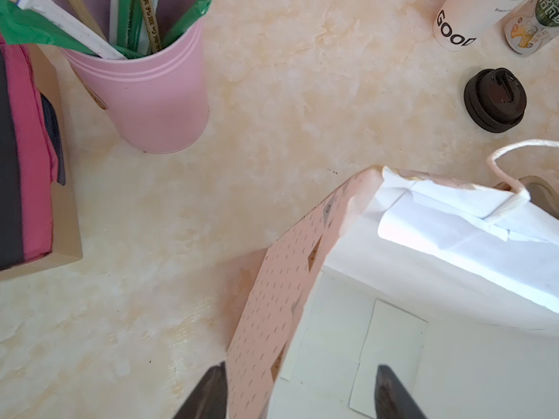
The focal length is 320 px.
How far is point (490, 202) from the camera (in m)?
0.12
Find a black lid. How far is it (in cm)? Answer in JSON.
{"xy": [495, 94], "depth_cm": 45.6}
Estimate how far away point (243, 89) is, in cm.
40.5
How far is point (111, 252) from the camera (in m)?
0.33
